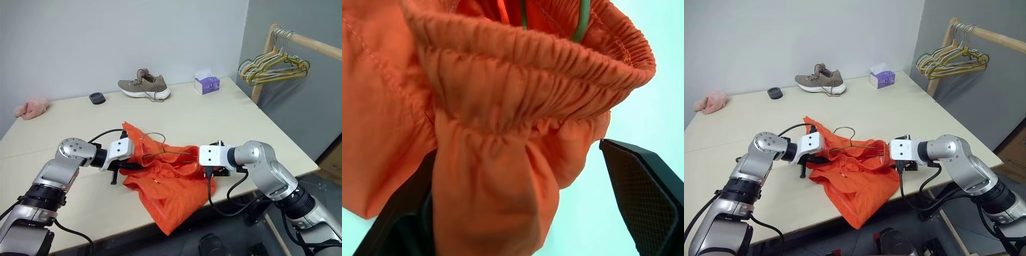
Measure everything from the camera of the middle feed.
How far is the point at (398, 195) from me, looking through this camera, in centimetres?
6.0 cm
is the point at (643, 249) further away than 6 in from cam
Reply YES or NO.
NO
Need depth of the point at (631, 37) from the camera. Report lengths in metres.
0.088 m
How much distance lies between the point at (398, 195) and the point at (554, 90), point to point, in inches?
2.1 in
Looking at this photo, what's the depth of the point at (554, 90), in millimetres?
63 mm
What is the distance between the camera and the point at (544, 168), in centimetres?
7.7 cm
